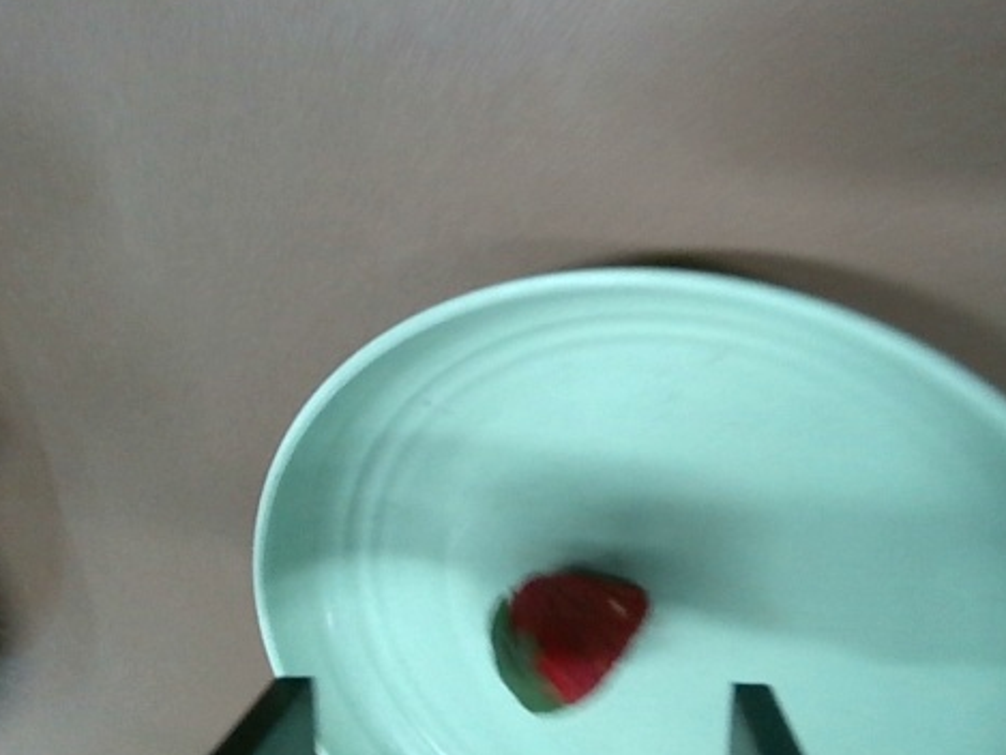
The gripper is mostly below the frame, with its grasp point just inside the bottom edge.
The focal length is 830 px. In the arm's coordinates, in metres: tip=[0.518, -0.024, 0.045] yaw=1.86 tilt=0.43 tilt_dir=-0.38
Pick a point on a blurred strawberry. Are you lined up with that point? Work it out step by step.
Blurred strawberry: pixel (569, 638)
Going straight down, the gripper lands at: (555, 668)
Offset right in the image ≈ 0.002 m
Offset up in the image ≈ 0.005 m
Image right, in the arm's axes = (cos(yaw), sin(yaw)) = (cos(1.86), sin(1.86)) = (-0.285, 0.958)
Image up, in the arm's axes = (-sin(yaw), cos(yaw)) = (-0.958, -0.285)
Move = offset right × image right + offset up × image up = 0.002 × (-0.285, 0.958) + 0.005 × (-0.958, -0.285) = (-0.005, 0.000) m
Goal = tip + move = (0.518, -0.024) + (-0.005, 0.000) = (0.513, -0.024) m
Length of the move = √((-0.005)² + 0.000²) = 0.005 m
Lined up (within 0.02 m)? 0.005 < 0.02, so yes
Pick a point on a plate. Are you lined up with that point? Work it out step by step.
Plate: pixel (846, 528)
Going straight down, the gripper lands at: (555, 668)
Offset right in the image ≈ 0.059 m
Offset up in the image ≈ 0.029 m
Image right, in the arm's axes = (cos(yaw), sin(yaw)) = (cos(1.86), sin(1.86)) = (-0.285, 0.958)
Image up, in the arm's axes = (-sin(yaw), cos(yaw)) = (-0.958, -0.285)
Move = offset right × image right + offset up × image up = 0.059 × (-0.285, 0.958) + 0.029 × (-0.958, -0.285) = (-0.045, 0.048) m
Goal = tip + move = (0.518, -0.024) + (-0.045, 0.048) = (0.473, 0.024) m
Length of the move = √((-0.045)² + 0.048²) = 0.066 m
Lined up (within 0.02 m)? 0.066 ≥ 0.02, so no
